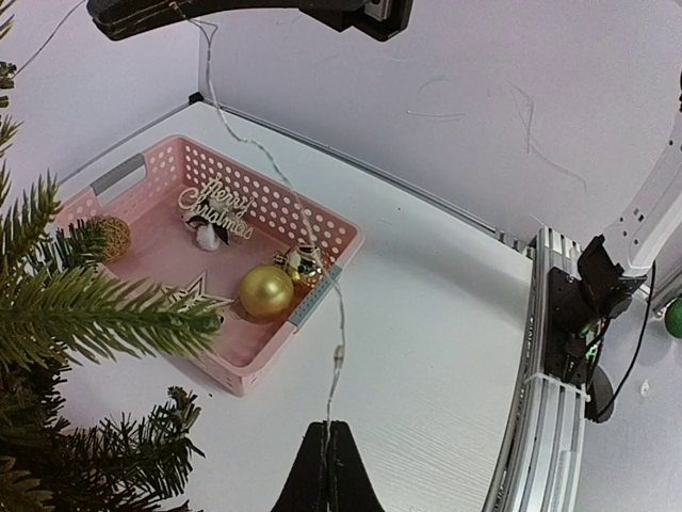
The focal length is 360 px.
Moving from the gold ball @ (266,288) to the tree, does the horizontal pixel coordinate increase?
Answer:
No
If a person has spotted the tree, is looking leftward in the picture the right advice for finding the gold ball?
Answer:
No
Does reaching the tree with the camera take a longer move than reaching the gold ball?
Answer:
No
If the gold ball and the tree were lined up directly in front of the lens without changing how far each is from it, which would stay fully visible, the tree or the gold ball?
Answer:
The tree
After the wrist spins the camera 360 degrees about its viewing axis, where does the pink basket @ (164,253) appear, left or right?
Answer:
Left
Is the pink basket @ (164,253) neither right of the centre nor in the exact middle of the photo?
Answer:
Yes
